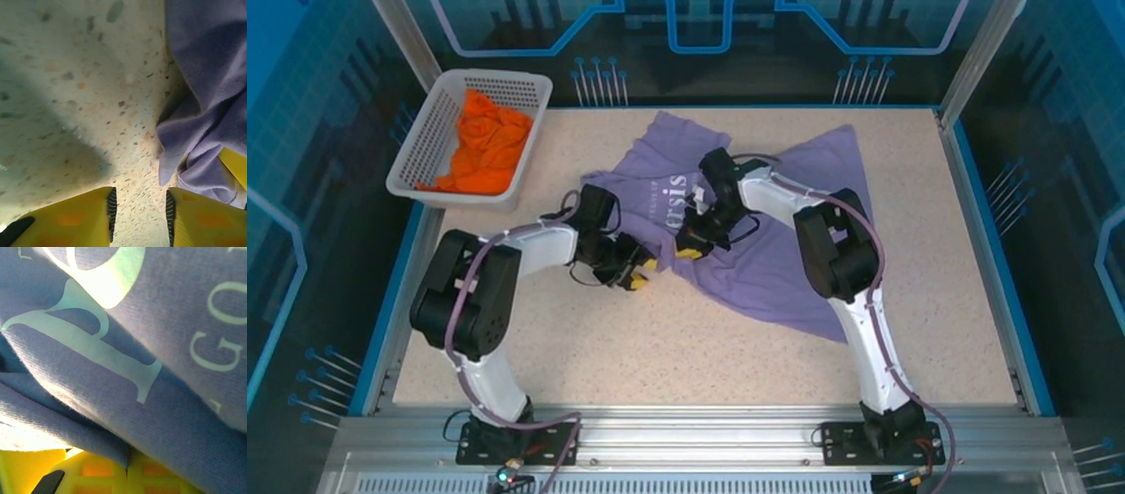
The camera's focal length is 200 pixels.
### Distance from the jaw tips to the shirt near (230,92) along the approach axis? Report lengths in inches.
0.8 in

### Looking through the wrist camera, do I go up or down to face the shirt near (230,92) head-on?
Up

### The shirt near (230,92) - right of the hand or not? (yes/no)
Yes

